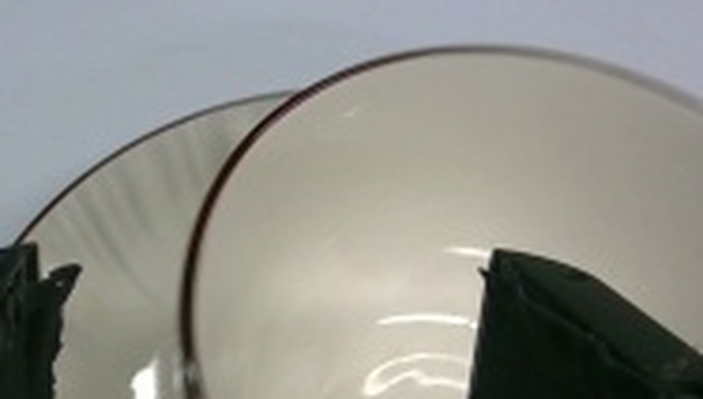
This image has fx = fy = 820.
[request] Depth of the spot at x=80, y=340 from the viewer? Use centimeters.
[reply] 16.2
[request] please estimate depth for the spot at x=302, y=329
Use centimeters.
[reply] 18.4
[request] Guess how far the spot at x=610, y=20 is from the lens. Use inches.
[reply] 11.6
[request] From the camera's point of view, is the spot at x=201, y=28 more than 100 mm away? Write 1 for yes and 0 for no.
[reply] 1
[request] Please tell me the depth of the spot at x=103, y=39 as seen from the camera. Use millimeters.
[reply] 239
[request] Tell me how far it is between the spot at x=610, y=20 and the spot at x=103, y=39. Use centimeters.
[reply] 16.5
